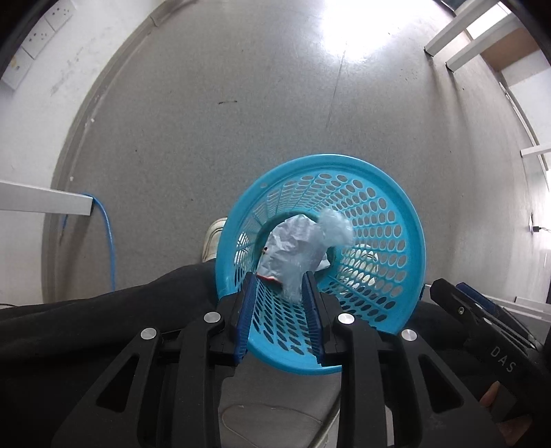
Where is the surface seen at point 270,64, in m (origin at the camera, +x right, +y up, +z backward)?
(-0.020, 0.464, -0.471)

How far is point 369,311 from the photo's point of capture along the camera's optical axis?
0.984ft

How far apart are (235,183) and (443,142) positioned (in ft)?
2.352

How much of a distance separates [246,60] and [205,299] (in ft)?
2.016

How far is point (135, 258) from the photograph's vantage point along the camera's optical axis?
43.1 cm

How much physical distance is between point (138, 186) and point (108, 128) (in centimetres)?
24.0

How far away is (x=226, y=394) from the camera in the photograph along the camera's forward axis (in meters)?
0.453

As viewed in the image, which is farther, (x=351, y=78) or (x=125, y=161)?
(x=351, y=78)

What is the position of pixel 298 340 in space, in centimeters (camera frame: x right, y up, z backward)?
(3.0, -16.5, -27.9)

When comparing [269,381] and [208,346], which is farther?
[269,381]

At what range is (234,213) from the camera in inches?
8.46

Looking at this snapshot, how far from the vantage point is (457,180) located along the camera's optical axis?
543mm

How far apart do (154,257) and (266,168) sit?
0.337 metres

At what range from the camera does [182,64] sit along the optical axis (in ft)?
1.446

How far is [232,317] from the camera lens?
7.9cm

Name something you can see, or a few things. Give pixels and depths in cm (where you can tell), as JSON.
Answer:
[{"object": "grey floor", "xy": [241, 114], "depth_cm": 46.3}, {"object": "blue cable", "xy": [111, 242]}, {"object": "blue basket", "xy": [396, 214], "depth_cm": 25.7}]

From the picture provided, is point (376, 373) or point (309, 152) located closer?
point (376, 373)

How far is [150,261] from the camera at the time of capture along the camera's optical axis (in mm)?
436
